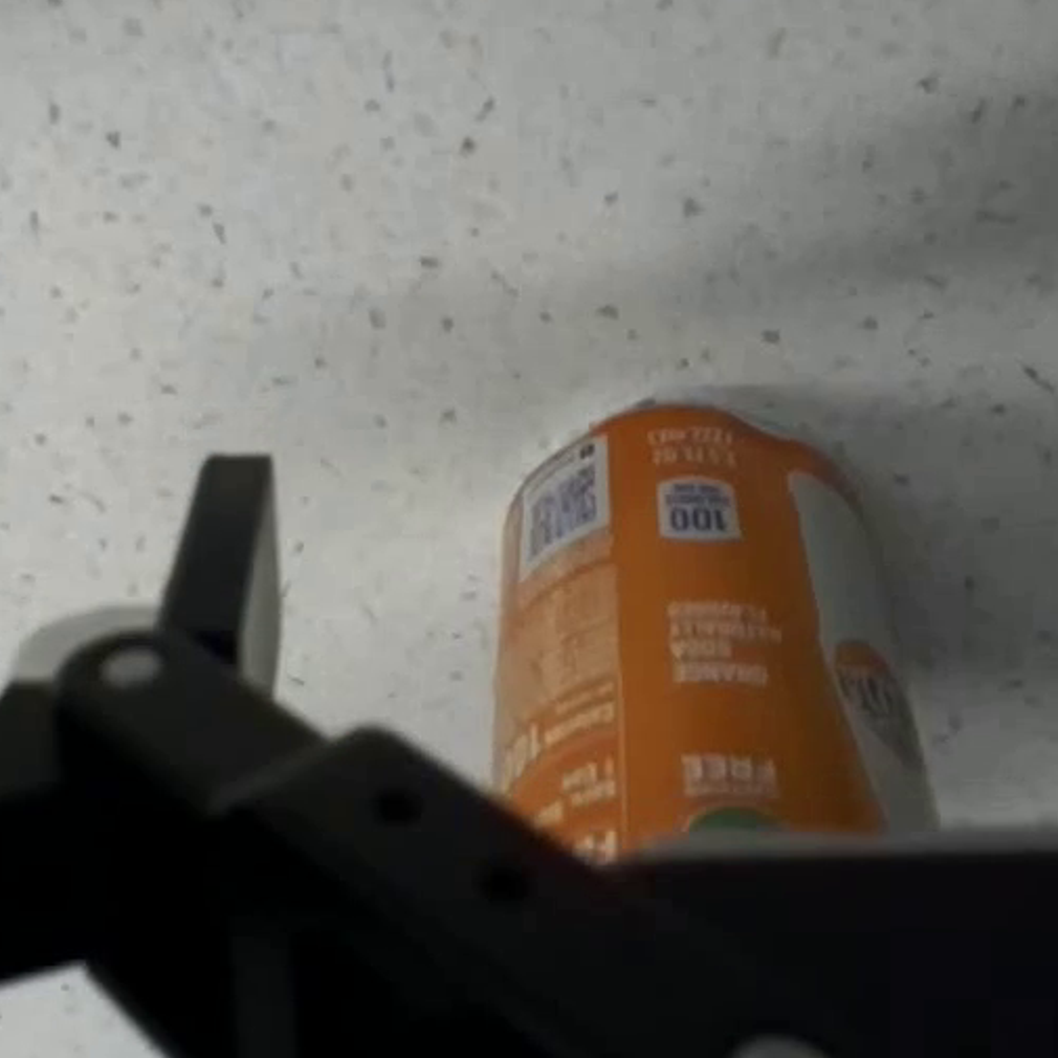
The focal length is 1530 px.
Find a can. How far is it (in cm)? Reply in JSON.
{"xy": [698, 688], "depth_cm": 18.2}
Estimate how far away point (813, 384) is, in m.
0.234
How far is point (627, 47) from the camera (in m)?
0.207
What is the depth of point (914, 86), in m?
0.207
